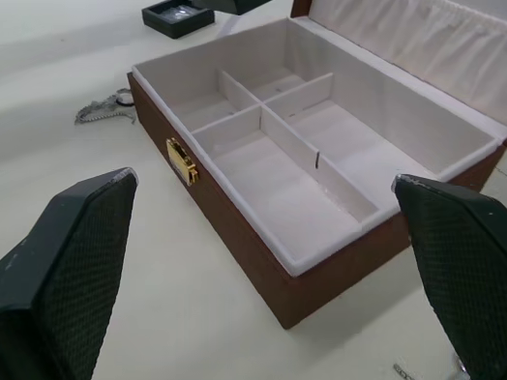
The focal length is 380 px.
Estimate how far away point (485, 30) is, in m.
0.241
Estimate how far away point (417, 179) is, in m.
0.095
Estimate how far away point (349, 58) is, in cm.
31.1
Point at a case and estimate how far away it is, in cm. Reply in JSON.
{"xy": [361, 82], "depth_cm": 30.7}
